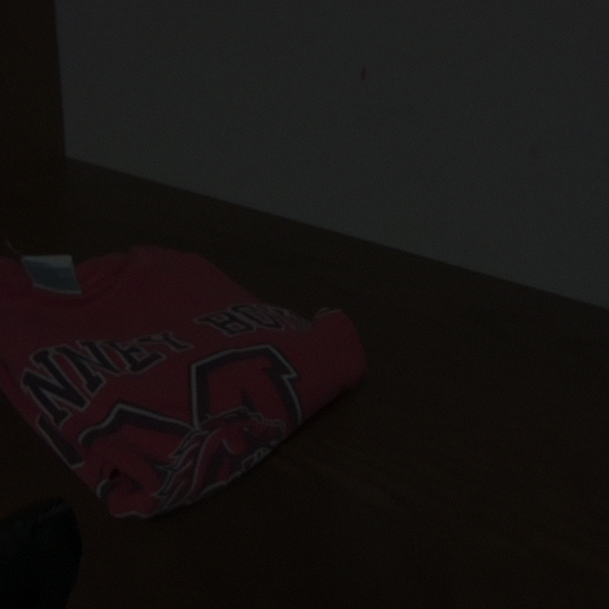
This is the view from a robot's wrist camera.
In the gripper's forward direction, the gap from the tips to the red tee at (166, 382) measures 21.3cm.
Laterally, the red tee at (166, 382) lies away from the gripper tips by 10.9cm to the left.
